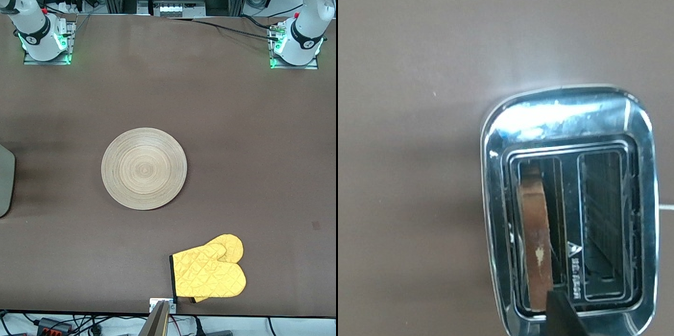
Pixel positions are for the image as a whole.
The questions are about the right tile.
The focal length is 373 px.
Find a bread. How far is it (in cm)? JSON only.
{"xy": [539, 239], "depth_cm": 31.7}
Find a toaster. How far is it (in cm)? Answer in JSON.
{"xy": [568, 119], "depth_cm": 31.9}
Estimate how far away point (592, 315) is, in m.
0.346
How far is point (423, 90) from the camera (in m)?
0.501
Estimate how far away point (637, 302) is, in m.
0.346
